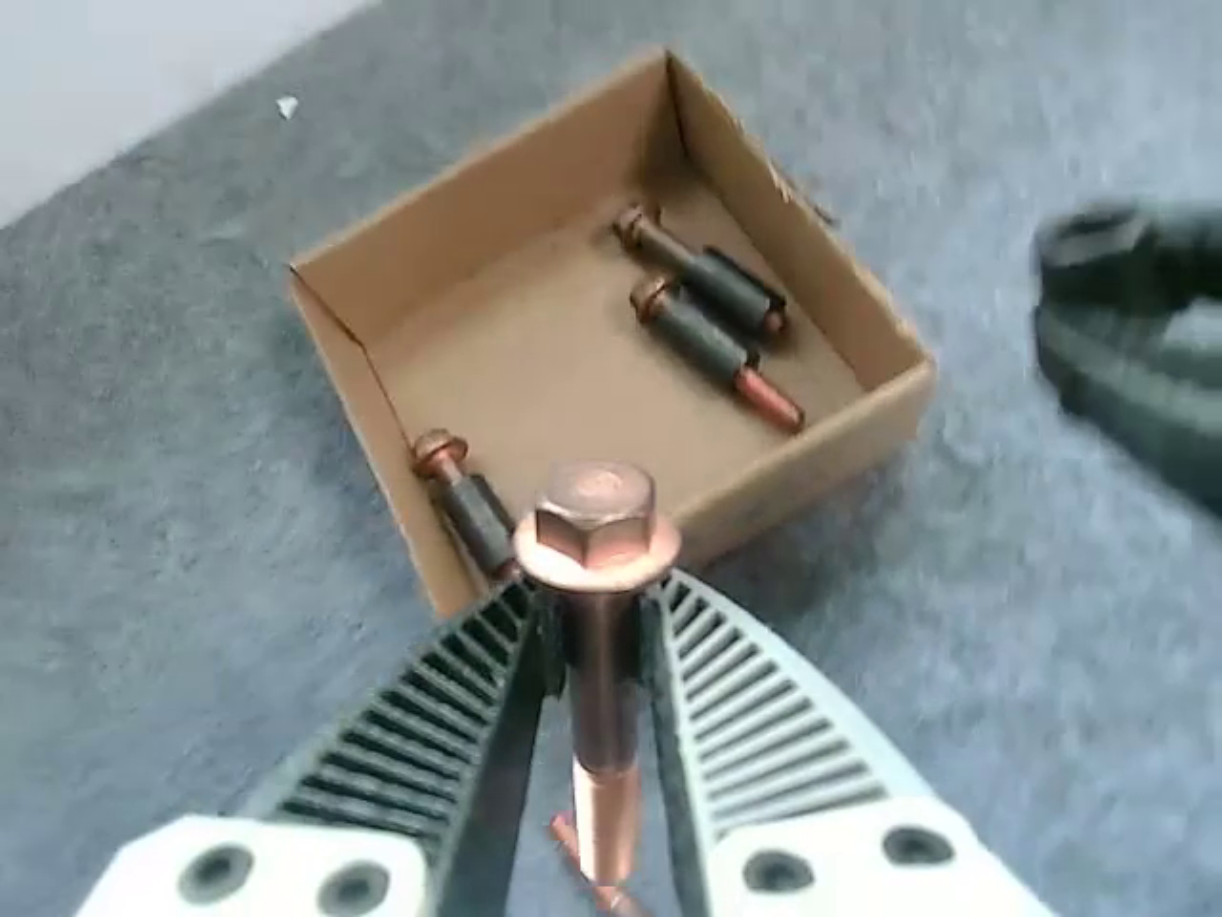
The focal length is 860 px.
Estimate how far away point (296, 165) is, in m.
0.386
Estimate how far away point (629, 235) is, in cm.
32.2
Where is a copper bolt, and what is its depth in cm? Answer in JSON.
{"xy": [562, 830], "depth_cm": 25.6}
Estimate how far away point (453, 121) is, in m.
0.377
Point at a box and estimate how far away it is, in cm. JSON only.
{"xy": [468, 310], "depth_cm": 33.7}
